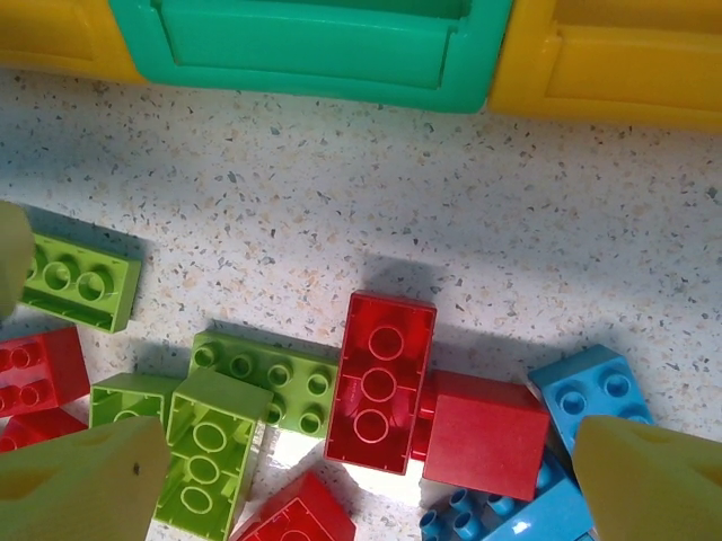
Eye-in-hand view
**what depth is the surface at (371, 367) at
Use centimetres.**
roughly 16.3 centimetres

**what depth is the surface at (605, 311) at
Use centimetres.**
roughly 17.3 centimetres

**what depth is the surface at (574, 257) at
Use centimetres.**
roughly 17.3 centimetres

**what depth is the surface at (262, 327) at
Use centimetres.**
roughly 19.0 centimetres

**what depth is the surface at (249, 426) at
Use centimetres.**
roughly 16.0 centimetres

**what depth is the surface at (235, 43) at
Use centimetres.**
roughly 14.3 centimetres

